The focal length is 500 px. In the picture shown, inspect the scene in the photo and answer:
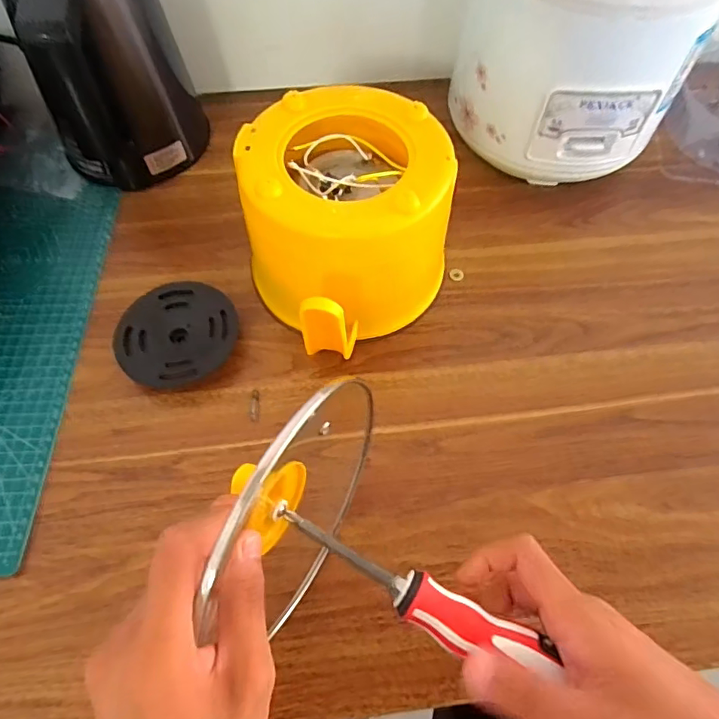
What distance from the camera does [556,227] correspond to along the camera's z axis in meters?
0.481

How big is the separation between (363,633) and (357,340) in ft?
0.695

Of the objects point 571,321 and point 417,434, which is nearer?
point 417,434

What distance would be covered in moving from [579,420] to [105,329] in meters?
0.388

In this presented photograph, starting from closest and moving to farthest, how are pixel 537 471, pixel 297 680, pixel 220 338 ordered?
pixel 297 680 → pixel 537 471 → pixel 220 338

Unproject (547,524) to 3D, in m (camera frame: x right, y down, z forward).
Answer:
(0.129, 0.113, 0.345)

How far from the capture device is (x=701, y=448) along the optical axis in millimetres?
372

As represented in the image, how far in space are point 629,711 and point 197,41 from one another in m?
0.642

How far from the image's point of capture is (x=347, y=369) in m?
0.403

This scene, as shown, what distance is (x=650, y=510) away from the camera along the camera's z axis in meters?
0.349

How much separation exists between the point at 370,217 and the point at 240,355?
16.2 cm

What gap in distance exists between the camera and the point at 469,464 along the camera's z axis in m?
0.366

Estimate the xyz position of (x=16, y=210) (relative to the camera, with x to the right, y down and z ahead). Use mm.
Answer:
(-334, -145, 489)

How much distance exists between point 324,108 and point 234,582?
1.074ft

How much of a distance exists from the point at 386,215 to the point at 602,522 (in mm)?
257

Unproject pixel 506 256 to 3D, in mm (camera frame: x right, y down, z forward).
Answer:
(136, -95, 463)

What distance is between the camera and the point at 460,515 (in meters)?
0.350

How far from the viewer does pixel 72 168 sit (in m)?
0.512

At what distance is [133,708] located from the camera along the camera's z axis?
178 mm

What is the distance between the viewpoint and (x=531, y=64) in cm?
40.8

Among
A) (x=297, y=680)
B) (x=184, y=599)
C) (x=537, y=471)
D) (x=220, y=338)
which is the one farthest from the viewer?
(x=220, y=338)

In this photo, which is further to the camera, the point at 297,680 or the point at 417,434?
the point at 417,434

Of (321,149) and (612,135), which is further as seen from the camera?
(612,135)
